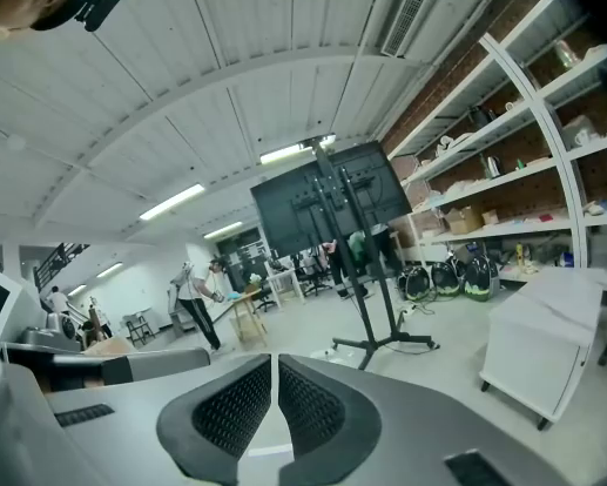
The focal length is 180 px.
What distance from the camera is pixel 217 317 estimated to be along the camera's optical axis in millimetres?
4087

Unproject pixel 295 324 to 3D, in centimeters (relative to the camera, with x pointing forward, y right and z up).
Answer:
(254.3, -10.5, -124.2)

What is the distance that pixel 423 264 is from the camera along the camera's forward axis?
244.9 centimetres

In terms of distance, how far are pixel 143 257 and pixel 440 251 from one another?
22.794ft

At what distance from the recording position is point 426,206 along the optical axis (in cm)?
210.7

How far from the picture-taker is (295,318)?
2.79m

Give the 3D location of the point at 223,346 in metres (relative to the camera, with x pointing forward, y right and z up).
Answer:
(2.336, -1.235, -1.634)

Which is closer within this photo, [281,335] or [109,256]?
[281,335]

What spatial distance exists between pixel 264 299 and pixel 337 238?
3452 millimetres

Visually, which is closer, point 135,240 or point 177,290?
point 177,290

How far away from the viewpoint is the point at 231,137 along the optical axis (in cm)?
230.8

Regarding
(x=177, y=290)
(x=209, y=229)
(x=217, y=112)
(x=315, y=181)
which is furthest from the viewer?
(x=209, y=229)

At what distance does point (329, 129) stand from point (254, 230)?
303.1 cm

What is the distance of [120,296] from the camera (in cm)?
350.7

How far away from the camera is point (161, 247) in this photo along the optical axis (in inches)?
158.08

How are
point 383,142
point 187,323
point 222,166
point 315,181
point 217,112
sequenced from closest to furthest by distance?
1. point 315,181
2. point 217,112
3. point 222,166
4. point 383,142
5. point 187,323

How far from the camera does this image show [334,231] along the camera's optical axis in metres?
1.32

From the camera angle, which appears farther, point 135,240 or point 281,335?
point 135,240

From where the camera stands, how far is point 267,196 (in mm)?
1525

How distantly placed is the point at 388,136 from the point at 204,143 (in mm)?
3108

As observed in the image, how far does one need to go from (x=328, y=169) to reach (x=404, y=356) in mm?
1534

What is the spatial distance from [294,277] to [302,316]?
36.04 inches

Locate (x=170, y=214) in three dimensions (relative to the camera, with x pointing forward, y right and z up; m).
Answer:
(2.943, -2.568, 0.640)
